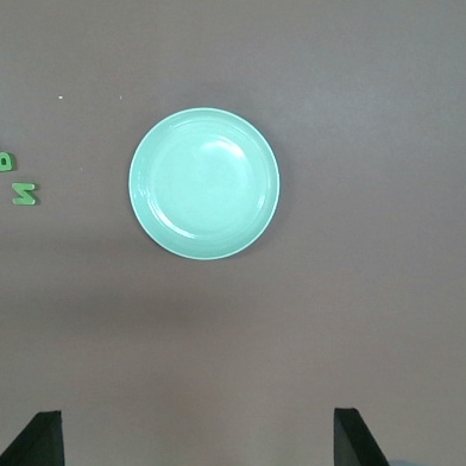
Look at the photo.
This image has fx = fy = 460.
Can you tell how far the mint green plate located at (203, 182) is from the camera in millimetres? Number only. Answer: 622
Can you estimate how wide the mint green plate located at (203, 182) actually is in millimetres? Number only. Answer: 196
